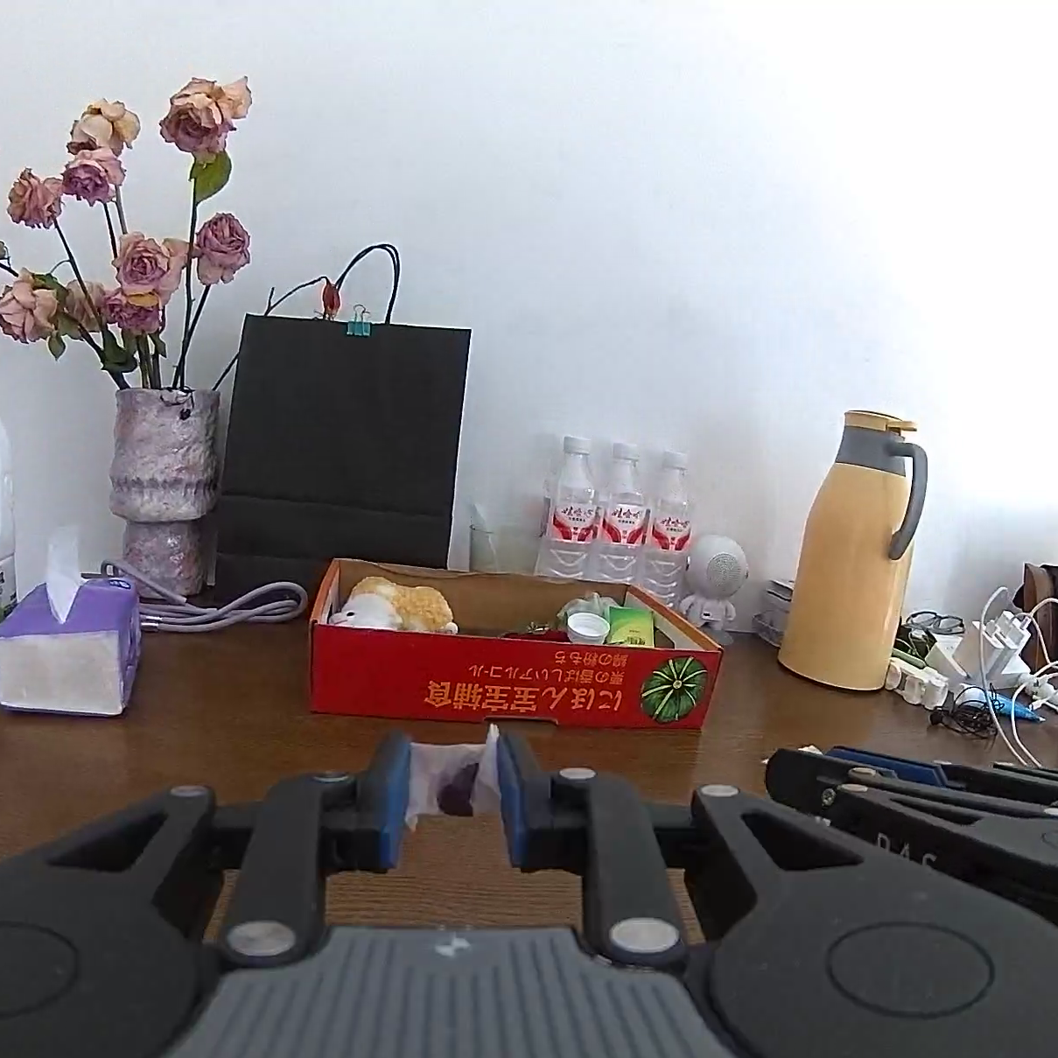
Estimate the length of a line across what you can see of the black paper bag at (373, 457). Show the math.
Real span ~ 25.0 cm
Edge pixels: (225, 443), (457, 465)
Span in pixels = sqrt((457 - 225)**2 + (465 - 443)**2) = 233 px
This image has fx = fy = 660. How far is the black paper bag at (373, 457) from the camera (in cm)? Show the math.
Distance = focal length * real span / span in pixels = 660 * 25.0 / 233 = 70.8 cm
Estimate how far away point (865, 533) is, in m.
0.61
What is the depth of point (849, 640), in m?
0.63
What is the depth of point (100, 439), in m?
0.74
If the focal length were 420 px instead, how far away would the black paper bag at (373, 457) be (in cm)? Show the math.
Distance = focal length * real span / span in pixels = 420 * 25.0 / 233 = 45.1 cm
